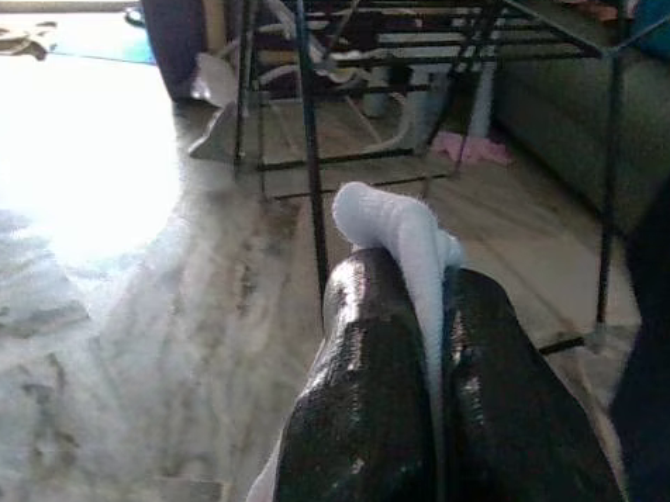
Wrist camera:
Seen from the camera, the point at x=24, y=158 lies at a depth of 145 centimetres.
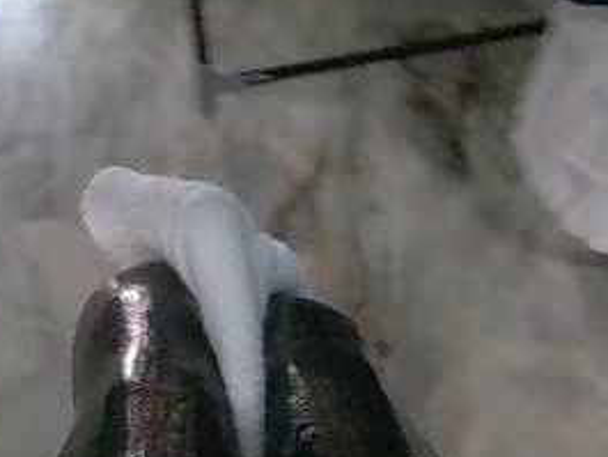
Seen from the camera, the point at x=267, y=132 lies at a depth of 111 centimetres.
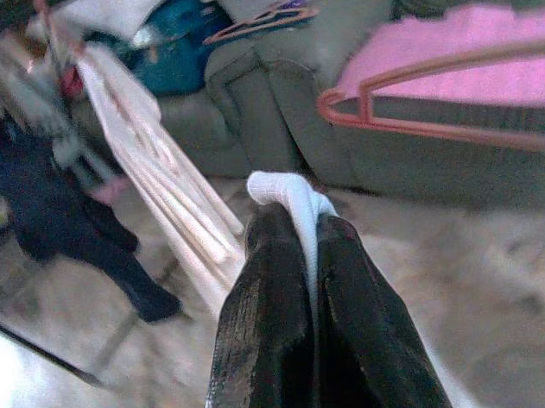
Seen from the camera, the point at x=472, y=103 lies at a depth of 69 centimetres.
